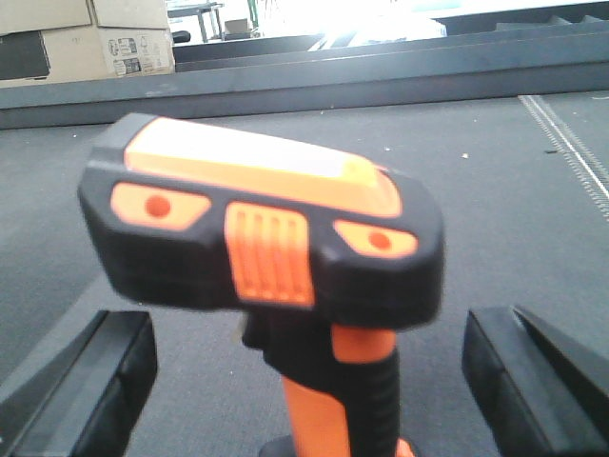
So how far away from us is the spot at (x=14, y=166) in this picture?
71.1cm.
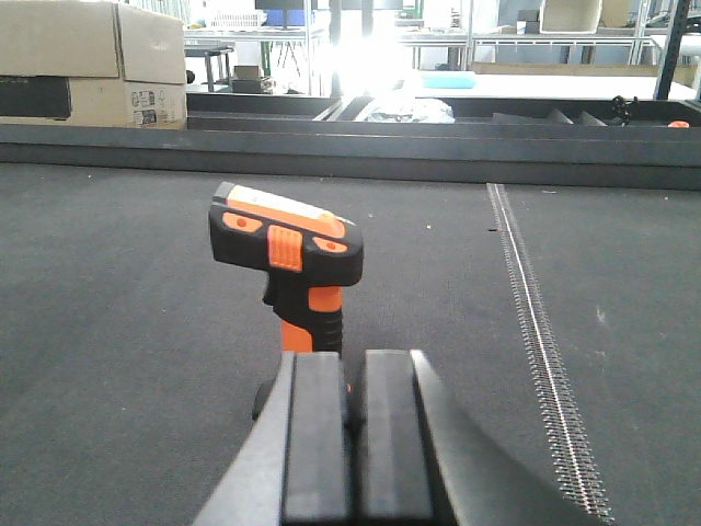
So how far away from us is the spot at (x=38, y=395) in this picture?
45.2cm.
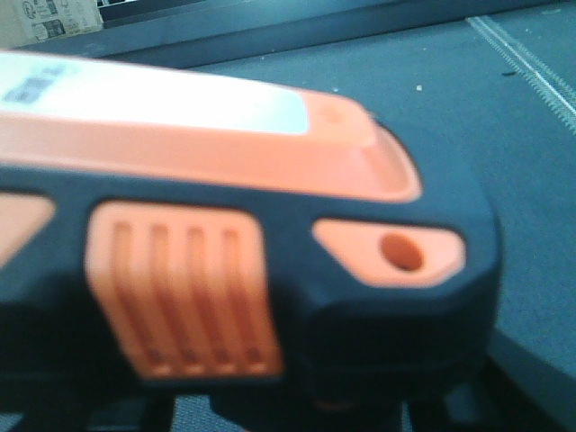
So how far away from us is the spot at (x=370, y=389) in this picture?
5.9cm.
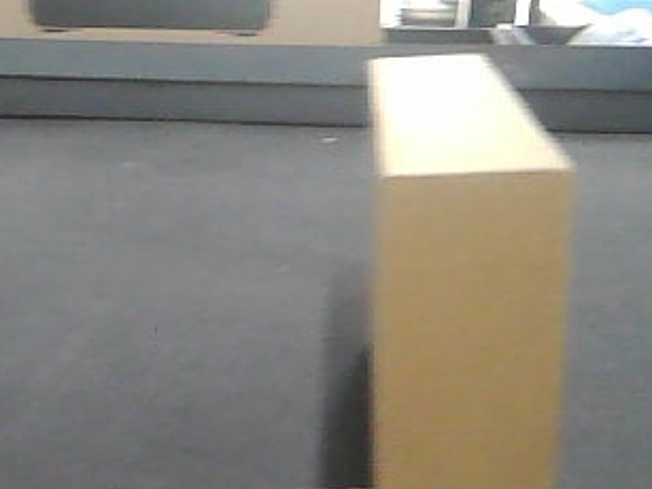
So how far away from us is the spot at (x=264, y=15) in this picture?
103.7cm.
